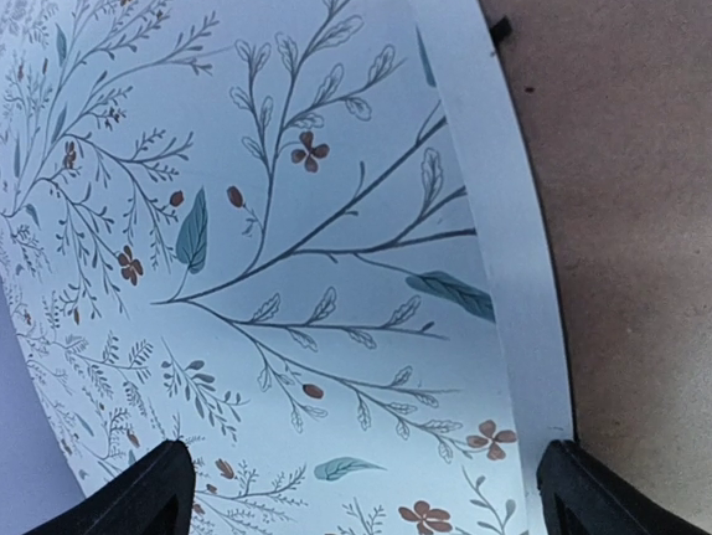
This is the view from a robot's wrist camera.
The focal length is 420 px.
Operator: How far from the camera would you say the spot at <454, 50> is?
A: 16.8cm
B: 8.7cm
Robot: B
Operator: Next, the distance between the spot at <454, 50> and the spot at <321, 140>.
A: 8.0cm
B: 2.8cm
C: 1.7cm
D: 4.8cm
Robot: D
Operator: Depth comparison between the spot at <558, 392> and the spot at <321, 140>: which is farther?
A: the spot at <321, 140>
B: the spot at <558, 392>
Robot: A
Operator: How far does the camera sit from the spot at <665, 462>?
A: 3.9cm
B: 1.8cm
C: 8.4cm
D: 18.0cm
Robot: C
